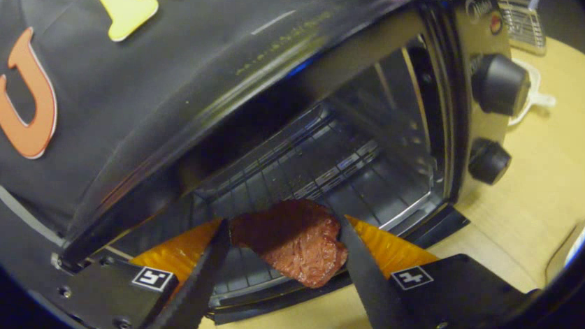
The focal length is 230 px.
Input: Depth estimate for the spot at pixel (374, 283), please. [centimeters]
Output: Approximately 8.4 centimetres.
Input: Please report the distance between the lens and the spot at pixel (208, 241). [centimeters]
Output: Approximately 12.2 centimetres.
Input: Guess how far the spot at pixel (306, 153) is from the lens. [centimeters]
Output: Approximately 26.1 centimetres.
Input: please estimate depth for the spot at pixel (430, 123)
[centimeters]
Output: Approximately 11.3 centimetres.
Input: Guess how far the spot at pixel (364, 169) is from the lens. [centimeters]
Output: Approximately 20.4 centimetres.
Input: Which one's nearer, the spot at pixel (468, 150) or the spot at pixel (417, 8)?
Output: The spot at pixel (417, 8).
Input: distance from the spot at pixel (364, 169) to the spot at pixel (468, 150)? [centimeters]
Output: Approximately 10.9 centimetres.
